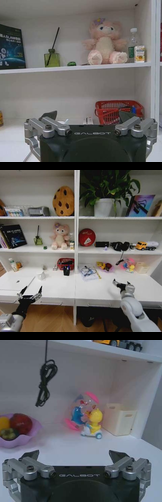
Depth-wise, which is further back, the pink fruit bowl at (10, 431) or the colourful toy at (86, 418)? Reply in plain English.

The colourful toy sits farther back.

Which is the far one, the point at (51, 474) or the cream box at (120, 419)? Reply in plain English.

The cream box at (120, 419), it's more distant.

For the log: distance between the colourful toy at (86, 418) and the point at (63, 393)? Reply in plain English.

I'd say 16.4 centimetres.

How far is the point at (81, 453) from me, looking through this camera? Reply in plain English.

I'd say 51.0 centimetres.

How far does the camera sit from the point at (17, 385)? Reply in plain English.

The camera is 56.7 centimetres from the point at (17, 385).

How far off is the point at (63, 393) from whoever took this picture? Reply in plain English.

It's 68.7 centimetres away.

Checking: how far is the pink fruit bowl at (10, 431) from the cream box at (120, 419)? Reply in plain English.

About 44.3 centimetres.

